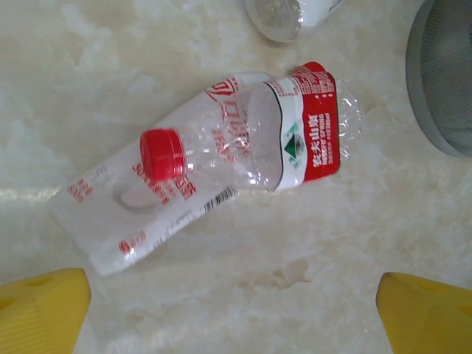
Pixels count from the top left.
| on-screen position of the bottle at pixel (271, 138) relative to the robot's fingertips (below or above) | above |
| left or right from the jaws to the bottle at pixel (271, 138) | right |
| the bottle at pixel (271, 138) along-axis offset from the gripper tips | 12.2 cm |
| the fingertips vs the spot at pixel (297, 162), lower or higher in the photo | lower |
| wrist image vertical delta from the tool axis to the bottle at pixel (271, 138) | up: 1.0 cm |
